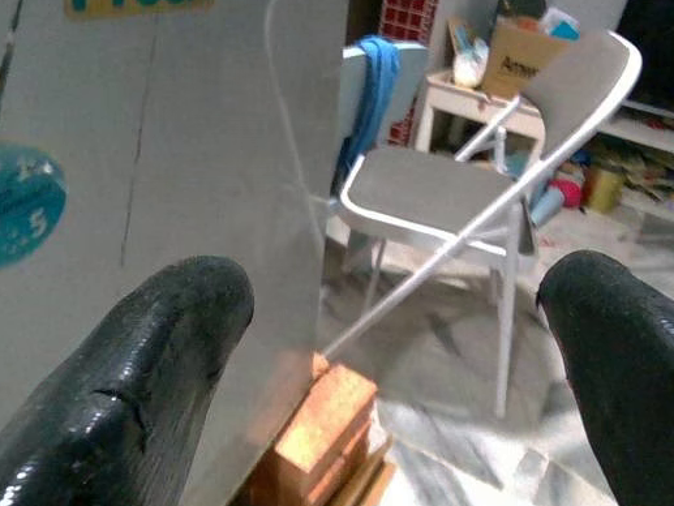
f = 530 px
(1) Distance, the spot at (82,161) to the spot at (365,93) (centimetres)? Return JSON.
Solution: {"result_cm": 82.6}
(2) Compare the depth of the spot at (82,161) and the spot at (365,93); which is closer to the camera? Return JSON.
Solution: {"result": "spot at (82,161)"}
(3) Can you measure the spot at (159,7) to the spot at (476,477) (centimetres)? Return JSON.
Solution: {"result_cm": 92.0}
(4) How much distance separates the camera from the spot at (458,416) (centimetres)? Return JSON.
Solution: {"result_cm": 106.2}
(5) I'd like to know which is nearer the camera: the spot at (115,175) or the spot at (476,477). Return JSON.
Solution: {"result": "spot at (115,175)"}
